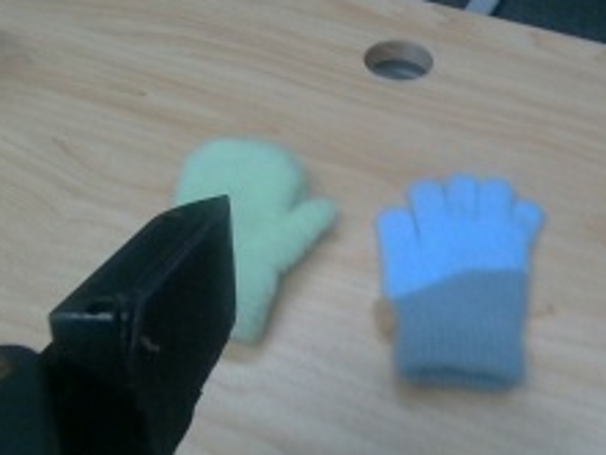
Could you estimate how far the point at [193, 182] is from the camera, in inches? Round it.
Around 13 inches.
Could you estimate how far the point at [165, 9] is from the camera, in inches? Round it.
Around 19 inches.
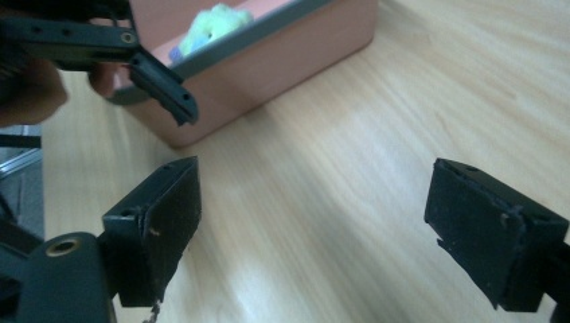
Could you estimate how far the point at [393, 102] is from the camera, in inches? Round it.
Around 10 inches.
Could you estimate how far the point at [28, 65] is from the camera, in inches? Round it.
Around 6 inches.
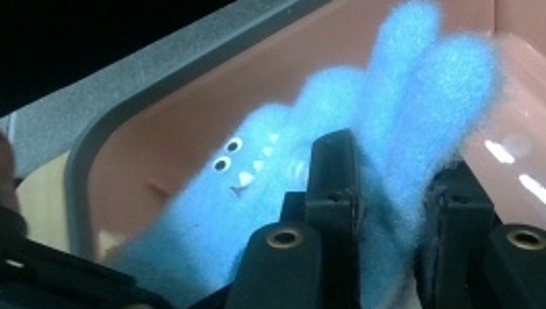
Could you estimate how far the point at [305, 33] is from the camera, in inches? Round it.
Around 10 inches.
Could you estimate how far the point at [85, 192] is from the camera, in inches? Round it.
Around 9 inches.
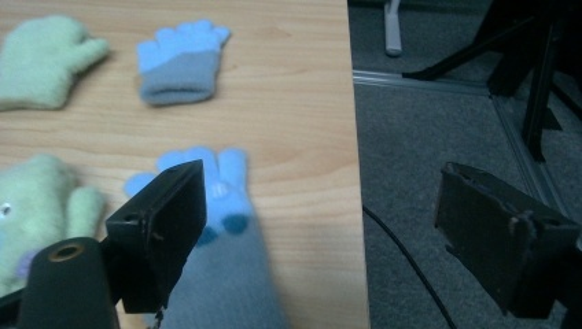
Could you estimate how far the point at [442, 33] is from the camera, in inches? Round it.
Around 61 inches.
Could you estimate how far the point at [470, 289] is from the camera, in inches? Round it.
Around 30 inches.
